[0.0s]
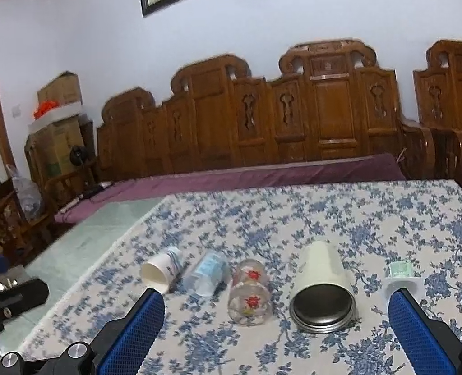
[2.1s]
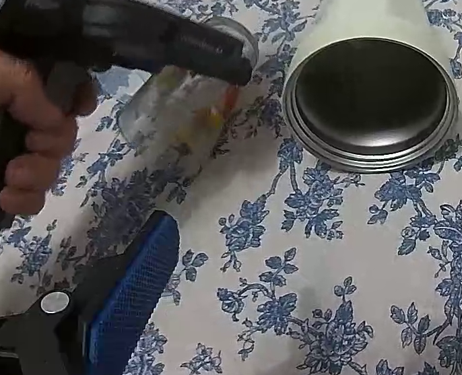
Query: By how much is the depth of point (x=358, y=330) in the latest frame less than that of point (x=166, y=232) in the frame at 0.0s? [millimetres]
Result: 568mm
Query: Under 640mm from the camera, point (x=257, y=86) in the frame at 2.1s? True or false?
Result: true
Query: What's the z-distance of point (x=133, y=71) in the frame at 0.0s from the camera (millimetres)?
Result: about 1814mm
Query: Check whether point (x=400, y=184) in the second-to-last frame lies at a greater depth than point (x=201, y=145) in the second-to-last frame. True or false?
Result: false
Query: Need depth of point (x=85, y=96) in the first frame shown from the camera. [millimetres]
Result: about 2077mm
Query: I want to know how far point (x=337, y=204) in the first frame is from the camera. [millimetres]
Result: about 679mm
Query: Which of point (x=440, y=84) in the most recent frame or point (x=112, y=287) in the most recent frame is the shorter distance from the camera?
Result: point (x=112, y=287) in the most recent frame
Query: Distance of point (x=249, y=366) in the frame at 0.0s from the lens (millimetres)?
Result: about 313mm
